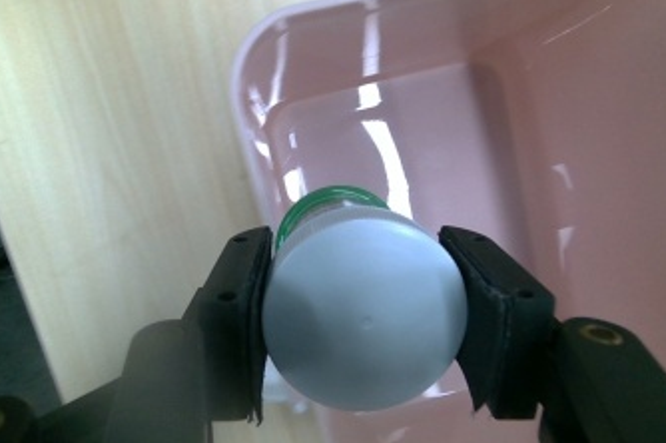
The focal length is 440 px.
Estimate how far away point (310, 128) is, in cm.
26.1
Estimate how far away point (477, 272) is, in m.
0.081
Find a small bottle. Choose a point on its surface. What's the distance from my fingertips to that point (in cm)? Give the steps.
Where the fingertips would meet: pixel (350, 260), depth ≈ 11.2 cm
Small bottle: pixel (365, 310), depth ≈ 8.0 cm
Forward = object depth - fingertip depth = 8.0 - 11.2 = -3.2 cm
Right of the fingertips ≈ 0.0 cm
Down from the fingertips ≈ 0.7 cm
Total distance = √(forward² + right² + down²) = √((-3.2)² + 0.0² + 0.7²) = 3.3 cm
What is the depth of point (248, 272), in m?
0.083
